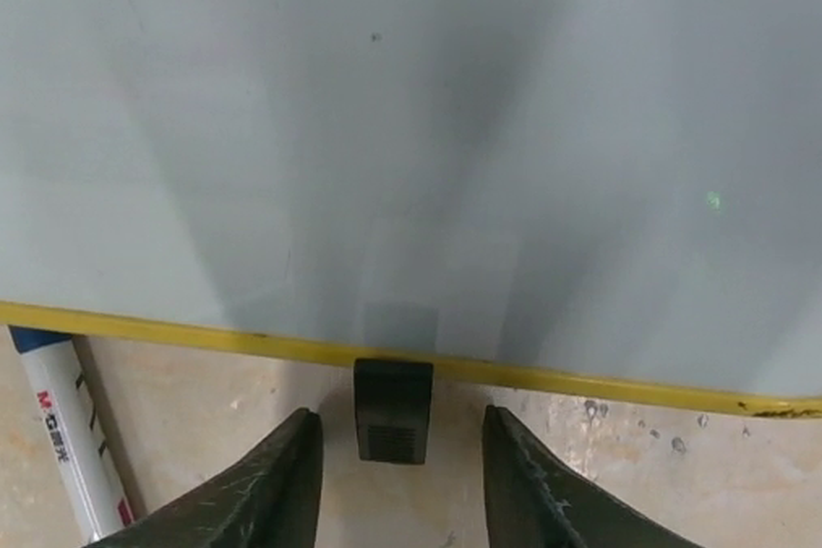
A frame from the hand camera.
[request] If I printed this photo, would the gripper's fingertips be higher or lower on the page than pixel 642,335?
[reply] In the photo, the gripper's fingertips appear lower than pixel 642,335.
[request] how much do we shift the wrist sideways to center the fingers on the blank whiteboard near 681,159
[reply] 0.034 meters right.
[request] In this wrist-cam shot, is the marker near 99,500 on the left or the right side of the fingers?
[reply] For the marker near 99,500, it's left.
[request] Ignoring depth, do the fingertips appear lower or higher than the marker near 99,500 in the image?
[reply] The fingertips are higher in the image.
